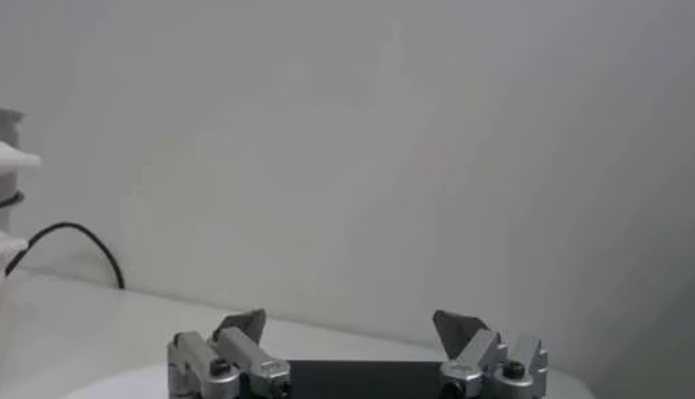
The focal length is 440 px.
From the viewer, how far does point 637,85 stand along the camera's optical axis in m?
0.480

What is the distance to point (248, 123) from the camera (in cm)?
55.9

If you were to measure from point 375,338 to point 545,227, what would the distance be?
9.39 inches

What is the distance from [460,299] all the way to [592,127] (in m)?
0.241

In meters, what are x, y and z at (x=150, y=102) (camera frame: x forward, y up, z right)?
(0.579, 0.129, -0.261)

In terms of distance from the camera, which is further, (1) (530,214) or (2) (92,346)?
(1) (530,214)

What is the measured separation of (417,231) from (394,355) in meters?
0.145

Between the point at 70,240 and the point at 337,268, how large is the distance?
384 millimetres

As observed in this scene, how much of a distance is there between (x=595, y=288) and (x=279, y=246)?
0.376 metres

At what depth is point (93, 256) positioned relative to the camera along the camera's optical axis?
604 mm

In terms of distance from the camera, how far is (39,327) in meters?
0.451

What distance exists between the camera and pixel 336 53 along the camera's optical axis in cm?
53.3

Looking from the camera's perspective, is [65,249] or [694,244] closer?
[694,244]

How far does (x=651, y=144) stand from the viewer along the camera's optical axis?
1.584 feet

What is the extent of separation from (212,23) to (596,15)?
0.441 metres

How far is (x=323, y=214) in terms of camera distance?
55.1 centimetres

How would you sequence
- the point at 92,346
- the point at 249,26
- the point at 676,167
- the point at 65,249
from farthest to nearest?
the point at 65,249 > the point at 249,26 > the point at 676,167 > the point at 92,346

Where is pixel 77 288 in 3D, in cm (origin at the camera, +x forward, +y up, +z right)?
(57.6, -12.0, -36.4)

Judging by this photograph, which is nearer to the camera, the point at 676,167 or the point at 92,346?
the point at 92,346

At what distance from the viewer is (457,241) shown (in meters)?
0.527

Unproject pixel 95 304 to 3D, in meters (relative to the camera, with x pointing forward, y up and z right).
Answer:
(0.527, -0.130, -0.311)

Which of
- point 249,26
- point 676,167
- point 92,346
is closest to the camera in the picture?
point 92,346

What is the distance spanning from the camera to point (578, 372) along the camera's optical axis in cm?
52.1
